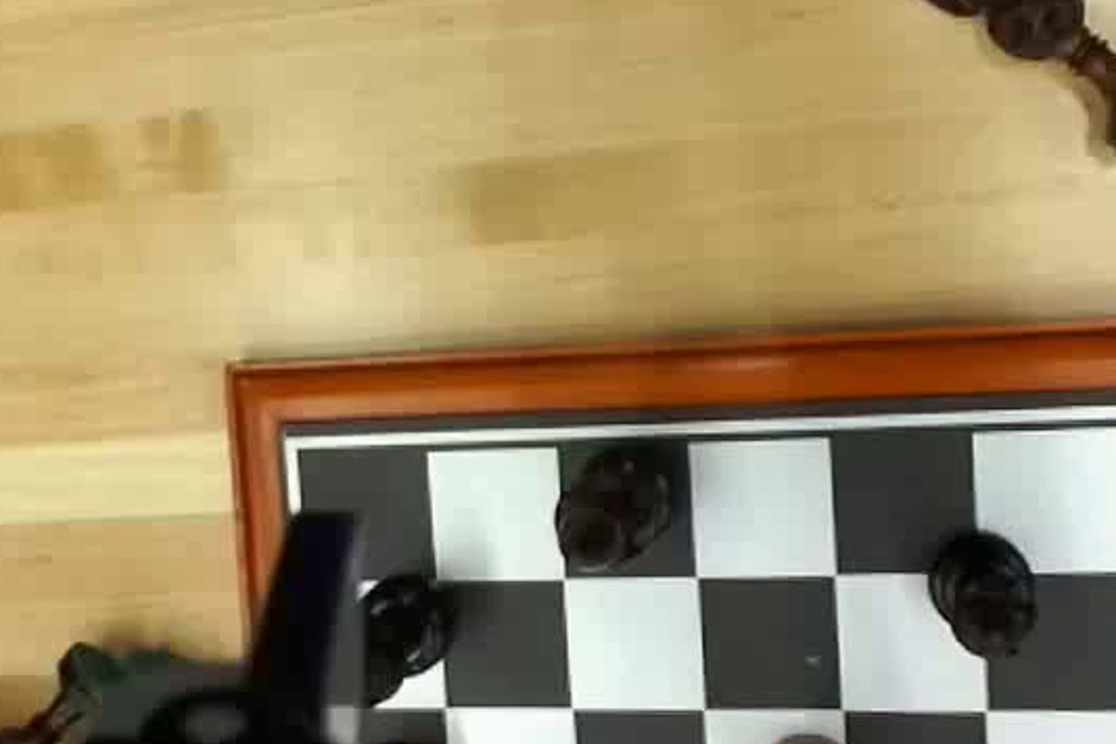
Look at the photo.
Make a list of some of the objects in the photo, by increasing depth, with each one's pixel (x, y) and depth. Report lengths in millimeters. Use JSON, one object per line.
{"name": "black chess piece", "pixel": [981, 582], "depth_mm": 408}
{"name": "black chess piece", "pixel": [619, 502], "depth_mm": 417}

